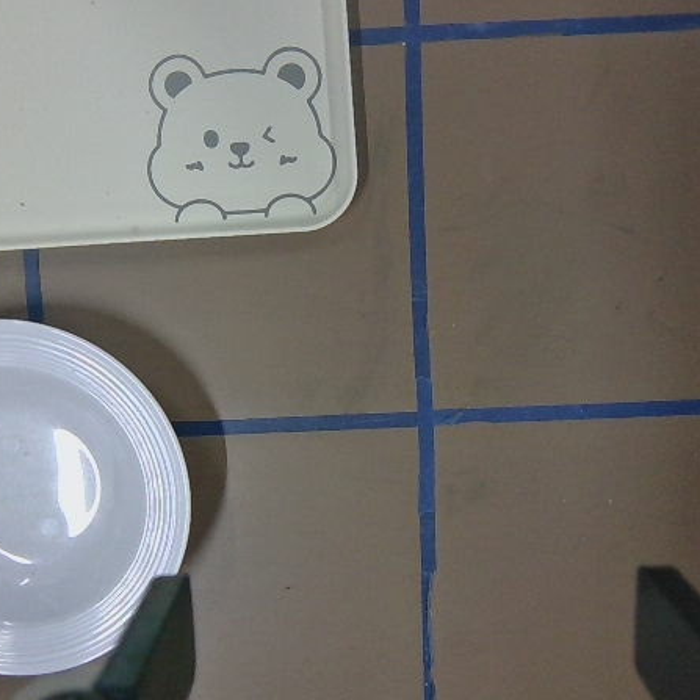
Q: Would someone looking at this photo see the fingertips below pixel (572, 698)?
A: no
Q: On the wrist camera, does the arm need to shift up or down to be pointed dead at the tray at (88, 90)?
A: up
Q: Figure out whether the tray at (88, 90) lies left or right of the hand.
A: left
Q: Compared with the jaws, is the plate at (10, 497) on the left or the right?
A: left
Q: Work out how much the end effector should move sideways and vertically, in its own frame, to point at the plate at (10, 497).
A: left 23.7 cm, then down 8.9 cm
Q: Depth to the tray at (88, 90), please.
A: 44.6 cm
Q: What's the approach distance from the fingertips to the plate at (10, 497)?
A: 30.3 cm
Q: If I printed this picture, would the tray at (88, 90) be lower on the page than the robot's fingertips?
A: no
